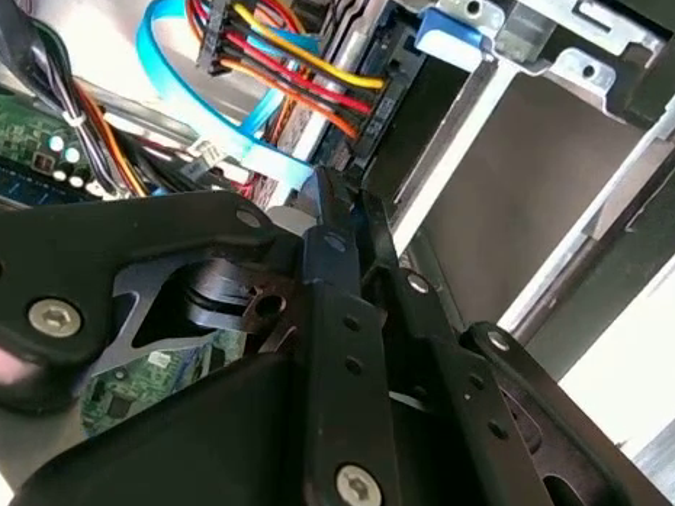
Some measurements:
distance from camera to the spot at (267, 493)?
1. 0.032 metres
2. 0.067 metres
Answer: 2
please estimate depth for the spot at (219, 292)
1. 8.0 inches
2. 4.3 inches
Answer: 2
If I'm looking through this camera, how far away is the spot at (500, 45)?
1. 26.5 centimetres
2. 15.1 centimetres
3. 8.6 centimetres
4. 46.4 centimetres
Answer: 2
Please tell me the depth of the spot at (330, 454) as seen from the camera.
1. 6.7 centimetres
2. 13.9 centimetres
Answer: 1
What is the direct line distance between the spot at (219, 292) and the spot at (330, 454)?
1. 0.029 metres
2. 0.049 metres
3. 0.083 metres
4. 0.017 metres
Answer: 2
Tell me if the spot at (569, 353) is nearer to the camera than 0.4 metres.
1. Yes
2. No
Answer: 1
